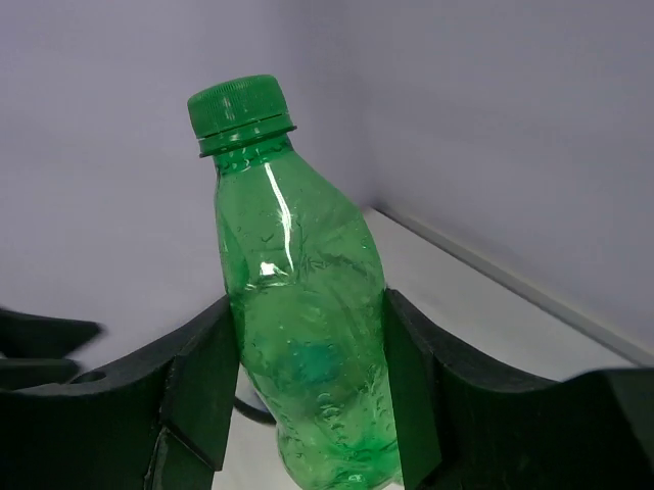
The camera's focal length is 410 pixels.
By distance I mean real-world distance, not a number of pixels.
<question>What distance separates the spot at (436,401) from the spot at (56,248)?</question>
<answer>26.7 inches</answer>
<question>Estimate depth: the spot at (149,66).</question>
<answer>21.9 inches</answer>
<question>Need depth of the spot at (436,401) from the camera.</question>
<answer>3.0 inches</answer>
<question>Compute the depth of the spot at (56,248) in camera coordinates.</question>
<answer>23.6 inches</answer>
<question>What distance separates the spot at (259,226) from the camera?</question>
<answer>4.5 inches</answer>
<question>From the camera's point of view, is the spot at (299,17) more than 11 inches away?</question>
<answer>Yes</answer>
